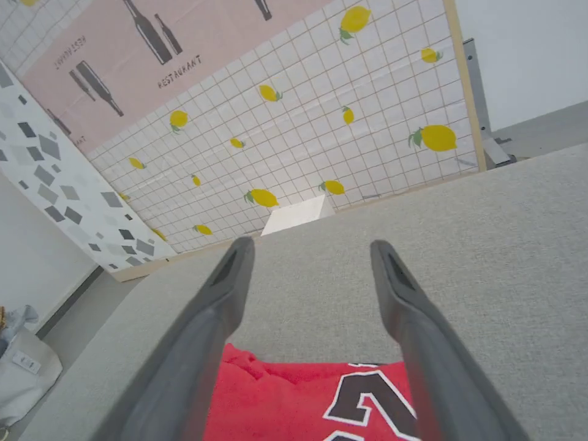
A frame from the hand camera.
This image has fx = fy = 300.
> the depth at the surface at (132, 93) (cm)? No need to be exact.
94 centimetres.
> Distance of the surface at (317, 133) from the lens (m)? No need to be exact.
Estimated at 0.88 metres.
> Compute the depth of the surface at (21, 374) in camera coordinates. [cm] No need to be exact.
Its depth is about 118 centimetres.
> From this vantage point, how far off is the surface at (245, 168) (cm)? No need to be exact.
It's 102 centimetres away.
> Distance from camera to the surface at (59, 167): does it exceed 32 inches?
Yes
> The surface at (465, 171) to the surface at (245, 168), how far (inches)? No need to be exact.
~26 inches
